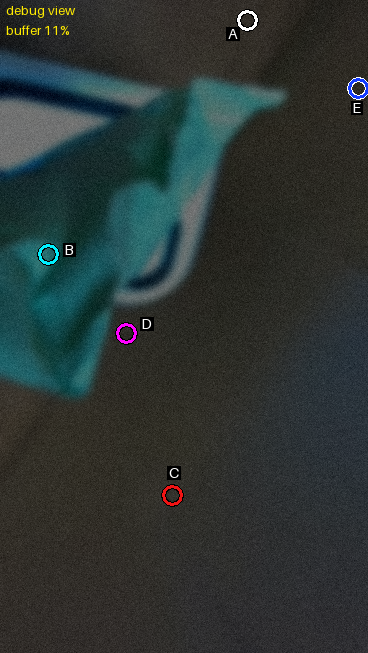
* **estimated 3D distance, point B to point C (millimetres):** 190
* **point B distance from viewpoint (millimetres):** 71
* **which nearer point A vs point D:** point A
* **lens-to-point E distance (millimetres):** 233
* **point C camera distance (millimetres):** 238
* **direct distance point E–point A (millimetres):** 72
